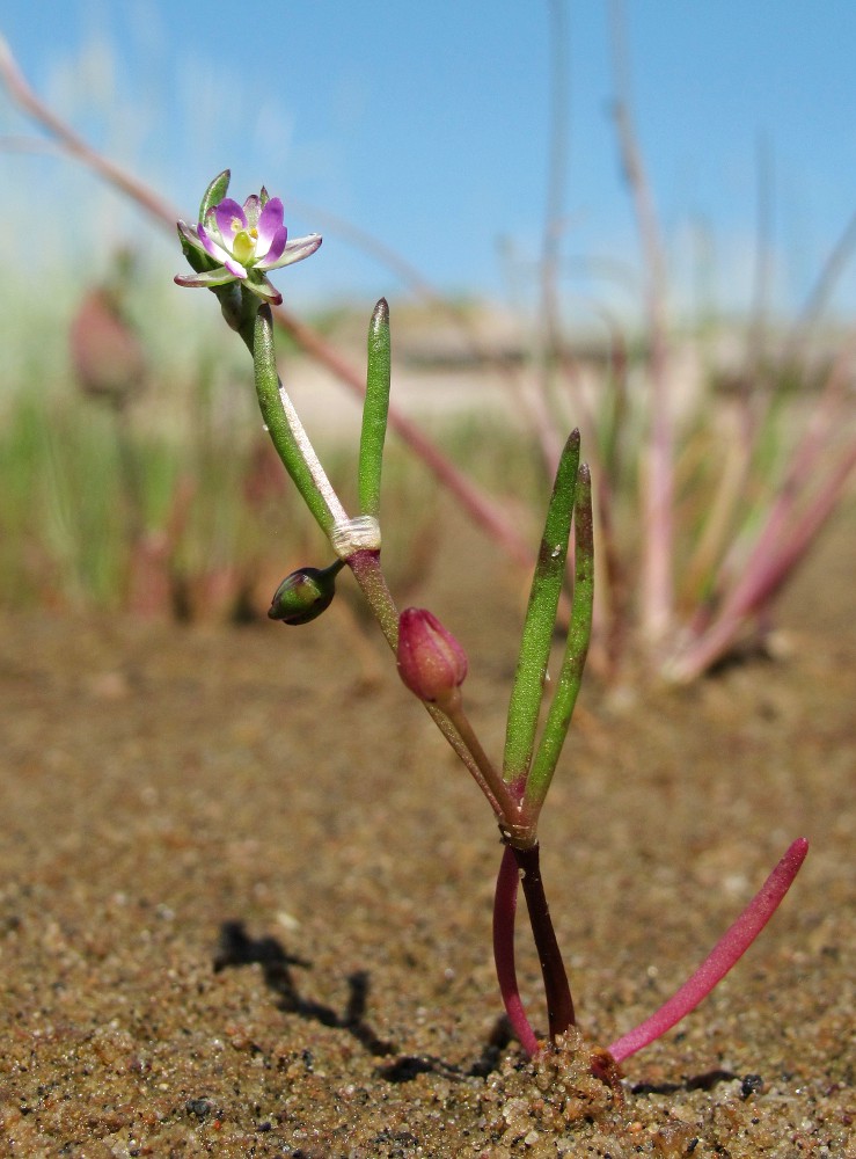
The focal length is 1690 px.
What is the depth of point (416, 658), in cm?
8.1
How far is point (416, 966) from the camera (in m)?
0.122
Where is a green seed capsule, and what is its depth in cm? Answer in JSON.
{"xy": [305, 595], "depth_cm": 8.3}
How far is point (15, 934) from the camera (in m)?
0.116
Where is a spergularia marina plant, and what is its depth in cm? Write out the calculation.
Position in the image: (425, 643)
Endpoints: (217, 177), (668, 1026)
Size in the image = √((668 − 217)² + (1026 − 177)²) = 961 px
Physical size ≈ 4.8 cm
Distance from the camera = focal length × physical size / size in the image = 1690 × 4.8 / 961 = 8.4 cm
